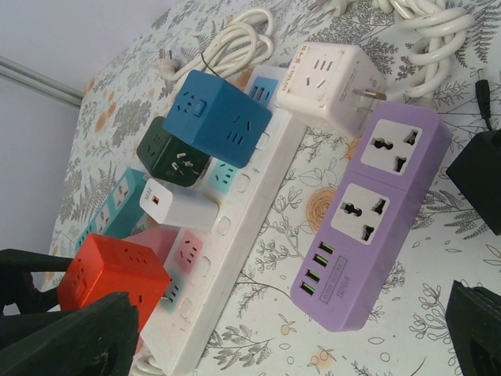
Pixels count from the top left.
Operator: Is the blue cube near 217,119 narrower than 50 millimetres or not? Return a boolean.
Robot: False
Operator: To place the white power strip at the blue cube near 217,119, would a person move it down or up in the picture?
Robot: Up
